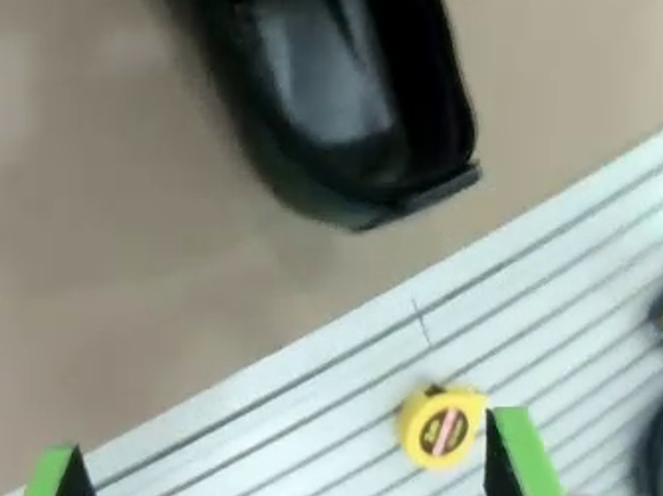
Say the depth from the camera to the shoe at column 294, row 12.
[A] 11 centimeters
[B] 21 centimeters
[B]
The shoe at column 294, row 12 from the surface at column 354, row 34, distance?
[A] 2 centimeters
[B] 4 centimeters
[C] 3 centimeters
[A]
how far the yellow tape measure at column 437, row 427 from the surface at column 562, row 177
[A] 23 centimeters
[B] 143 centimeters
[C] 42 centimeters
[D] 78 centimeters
[A]
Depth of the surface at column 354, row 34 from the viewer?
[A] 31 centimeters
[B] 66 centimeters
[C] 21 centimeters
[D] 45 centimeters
[C]
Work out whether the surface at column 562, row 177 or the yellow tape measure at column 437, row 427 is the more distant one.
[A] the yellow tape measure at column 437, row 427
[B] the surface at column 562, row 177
[A]
